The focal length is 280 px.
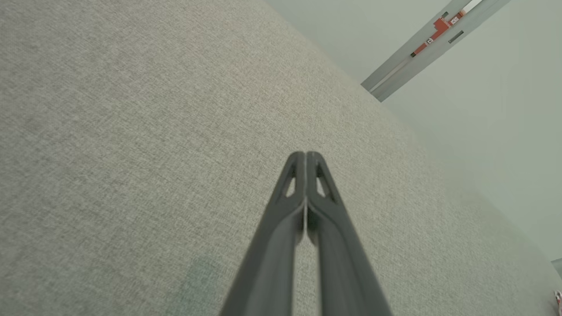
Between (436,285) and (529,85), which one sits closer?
(436,285)

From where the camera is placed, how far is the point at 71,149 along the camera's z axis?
14.6 cm

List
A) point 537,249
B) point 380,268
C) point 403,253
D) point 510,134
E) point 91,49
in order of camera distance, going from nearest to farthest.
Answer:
point 91,49, point 380,268, point 403,253, point 537,249, point 510,134

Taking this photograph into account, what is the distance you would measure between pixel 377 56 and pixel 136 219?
2.206ft

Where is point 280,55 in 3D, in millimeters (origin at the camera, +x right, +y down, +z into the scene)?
(-1, -114, 306)

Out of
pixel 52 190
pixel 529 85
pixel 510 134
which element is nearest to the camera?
pixel 52 190

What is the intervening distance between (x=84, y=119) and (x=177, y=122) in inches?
1.98

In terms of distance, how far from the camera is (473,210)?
0.402m

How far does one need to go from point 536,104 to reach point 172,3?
816 millimetres

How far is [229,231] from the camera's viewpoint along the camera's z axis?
17.0cm

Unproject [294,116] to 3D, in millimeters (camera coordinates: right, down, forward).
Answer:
(13, -38, 258)

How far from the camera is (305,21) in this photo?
66.0 centimetres

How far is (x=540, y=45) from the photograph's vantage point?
1.814 feet

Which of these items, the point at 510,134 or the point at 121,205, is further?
the point at 510,134

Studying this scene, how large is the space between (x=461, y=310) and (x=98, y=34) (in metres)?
0.375

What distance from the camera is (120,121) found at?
167 millimetres

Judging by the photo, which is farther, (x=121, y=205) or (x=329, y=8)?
(x=329, y=8)

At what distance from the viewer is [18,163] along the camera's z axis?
0.132m

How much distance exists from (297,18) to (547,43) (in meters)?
0.555

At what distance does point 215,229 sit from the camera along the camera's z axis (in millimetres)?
166

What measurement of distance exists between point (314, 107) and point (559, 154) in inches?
32.60

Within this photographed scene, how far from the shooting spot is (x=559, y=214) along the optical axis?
0.819 meters

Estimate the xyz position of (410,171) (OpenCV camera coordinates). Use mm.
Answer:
(159, 16, 338)
